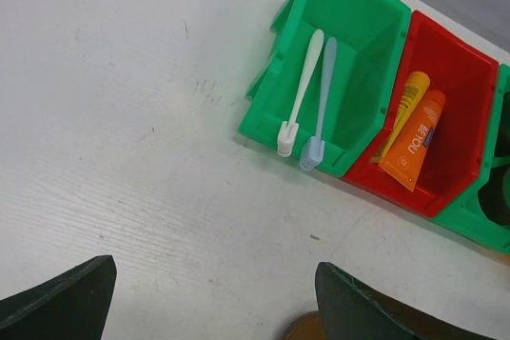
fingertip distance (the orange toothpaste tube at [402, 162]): 32.0 centimeters
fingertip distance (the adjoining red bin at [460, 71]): 42.4 centimeters
